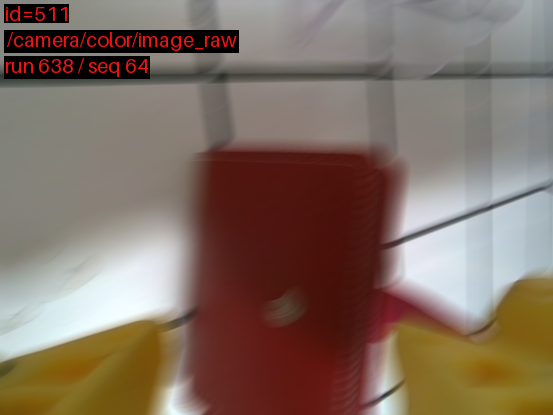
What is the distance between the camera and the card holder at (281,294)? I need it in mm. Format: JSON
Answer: {"answer_mm": 115}
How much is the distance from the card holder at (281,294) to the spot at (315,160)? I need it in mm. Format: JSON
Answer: {"answer_mm": 46}
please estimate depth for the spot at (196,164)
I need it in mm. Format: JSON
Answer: {"answer_mm": 142}
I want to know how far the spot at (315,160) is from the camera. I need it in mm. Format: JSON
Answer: {"answer_mm": 109}
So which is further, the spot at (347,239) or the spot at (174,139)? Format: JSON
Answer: {"answer": "spot at (174,139)"}
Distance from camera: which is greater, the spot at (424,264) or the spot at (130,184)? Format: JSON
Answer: {"answer": "spot at (424,264)"}
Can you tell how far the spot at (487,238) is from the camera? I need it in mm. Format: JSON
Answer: {"answer_mm": 267}
